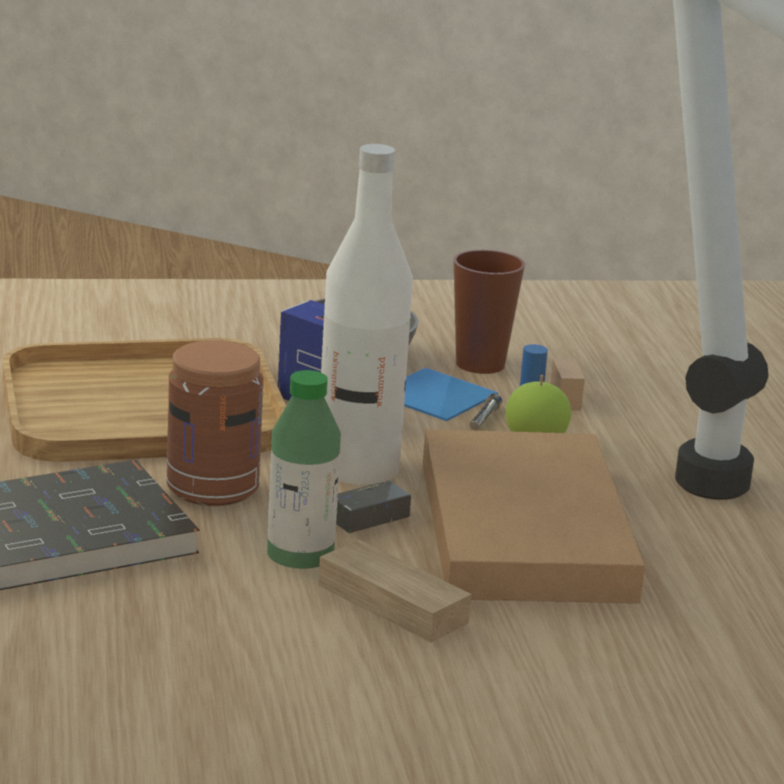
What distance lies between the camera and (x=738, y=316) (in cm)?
178.4

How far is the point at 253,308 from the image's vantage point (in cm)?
219.5

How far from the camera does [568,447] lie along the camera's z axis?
1.83 m

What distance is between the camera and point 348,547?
1.64m

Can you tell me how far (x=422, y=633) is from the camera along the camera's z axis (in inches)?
61.71

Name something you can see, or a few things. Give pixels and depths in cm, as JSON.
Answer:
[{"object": "block", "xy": [568, 380], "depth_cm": 198.1}]

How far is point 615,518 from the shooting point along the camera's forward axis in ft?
5.58

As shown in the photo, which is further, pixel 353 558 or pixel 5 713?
pixel 353 558

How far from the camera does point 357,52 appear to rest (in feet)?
15.59

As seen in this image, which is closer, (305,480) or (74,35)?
(305,480)

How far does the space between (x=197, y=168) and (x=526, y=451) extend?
3338mm

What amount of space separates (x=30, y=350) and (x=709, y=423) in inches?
26.58

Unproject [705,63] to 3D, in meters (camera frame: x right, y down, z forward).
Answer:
(0.268, -0.280, 1.723)

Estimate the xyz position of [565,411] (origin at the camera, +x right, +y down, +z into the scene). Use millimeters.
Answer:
(163, 18, 1892)

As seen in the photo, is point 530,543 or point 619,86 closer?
point 530,543

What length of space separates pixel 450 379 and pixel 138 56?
3146 millimetres

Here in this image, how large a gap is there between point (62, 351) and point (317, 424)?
0.48 metres

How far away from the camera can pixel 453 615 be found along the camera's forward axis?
1576 mm
